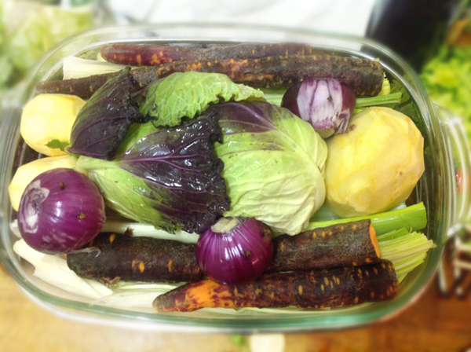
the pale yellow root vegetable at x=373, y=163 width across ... 75 mm
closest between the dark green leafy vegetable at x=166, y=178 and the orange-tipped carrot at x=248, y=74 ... The dark green leafy vegetable
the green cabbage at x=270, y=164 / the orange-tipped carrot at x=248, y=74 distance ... 87 mm
